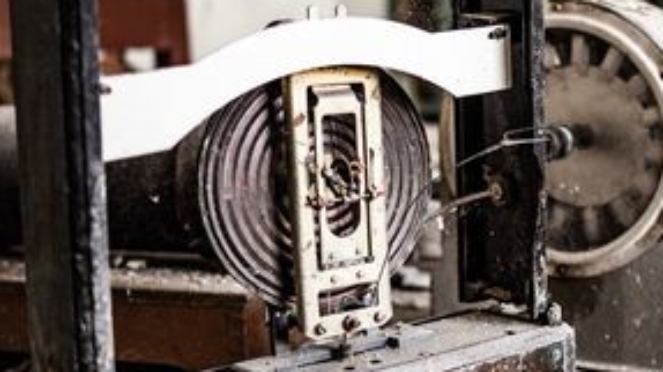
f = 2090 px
Of the two, the black metal frame located at <79, 137> and the circular metal drum located at <611, 139>, which is closest to the camera?
The black metal frame
Estimate the distance between the camera and the vertical metal post located at <63, 197>. I need it in inches.
About 42.8 inches
How far from the camera would you say the white curved panel located at <287, 54> is? I need it in inches.
About 45.5 inches
